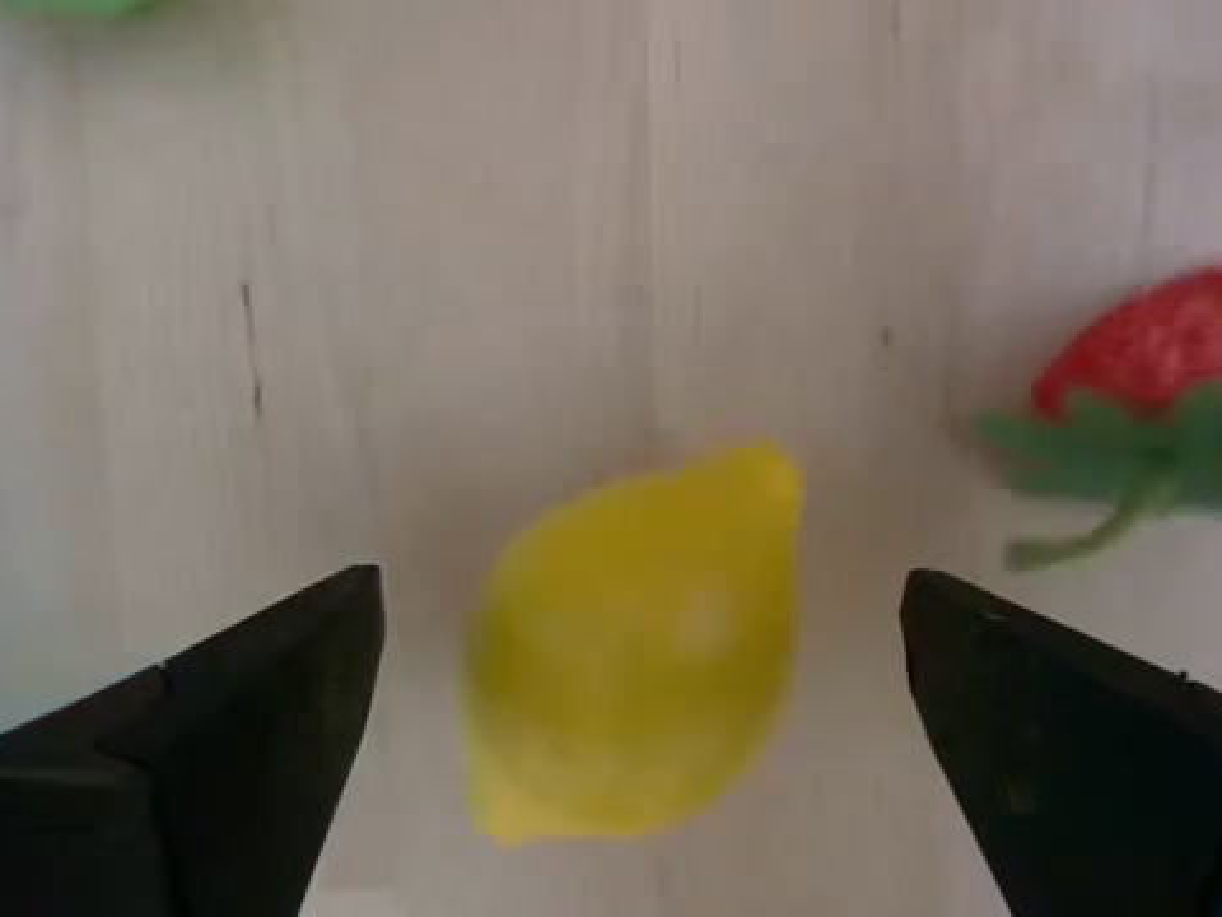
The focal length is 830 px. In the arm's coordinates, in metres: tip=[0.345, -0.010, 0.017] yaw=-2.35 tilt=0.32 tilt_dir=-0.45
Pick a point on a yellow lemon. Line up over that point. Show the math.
Yellow lemon: at (635, 635)
Where the gripper would land: (646, 610)
Offset right in the picture ≈ -0.001 m
Offset up in the picture ≈ -0.001 m
Picture right, in the arm's axes = (cos(yaw), sin(yaw)) = (cos(-2.35), sin(-2.35)) = (-0.703, -0.711)
Picture up, in the arm's axes = (-sin(yaw), cos(yaw)) = (0.711, -0.703)
Move = offset right × picture right + offset up × picture up = -0.001 × (-0.703, -0.711) + (-0.001) × (0.711, -0.703) = (0.000, 0.001) m
Goal = tip + move = (0.345, -0.010) + (0.000, 0.001) = (0.345, -0.009) m
Distance to move = √(0.000² + 0.001²) = 0.001 m
Lined up already (within 0.02 m)? 0.001 < 0.02, so yes
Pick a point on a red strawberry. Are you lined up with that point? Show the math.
Red strawberry: at (1174, 406)
Where the gripper would land: (646, 610)
Offset right in the picture ≈ 0.064 m
Offset up in the picture ≈ 0.026 m
Picture right, in the arm's axes = (cos(yaw), sin(yaw)) = (cos(-2.35), sin(-2.35)) = (-0.703, -0.711)
Picture up, in the arm's axes = (-sin(yaw), cos(yaw)) = (0.711, -0.703)
Move = offset right × picture right + offset up × picture up = 0.064 × (-0.703, -0.711) + 0.026 × (0.711, -0.703) = (-0.027, -0.064) m
Goal = tip + move = (0.345, -0.010) + (-0.027, -0.064) = (0.318, -0.074) m
Distance to move = √((-0.027)² + (-0.064)²) = 0.069 m
Lined up (within 0.02 m)? 0.069 ≥ 0.02, so no
